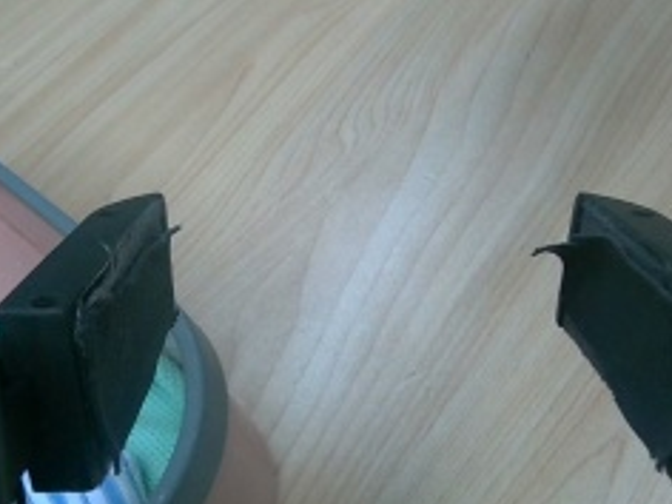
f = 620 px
- farther from camera (the surface at (266, 226) vs the cloth at (152, 454)): the surface at (266, 226)
- the surface at (226, 81) distance to camera: 31.7 cm
- camera range to the surface at (217, 320): 24.5 cm
- farther one between the surface at (468, 58) and the surface at (457, 260): the surface at (468, 58)
- estimated depth of the surface at (109, 220): 9.4 cm
- distance camera to the surface at (229, 140): 29.5 cm
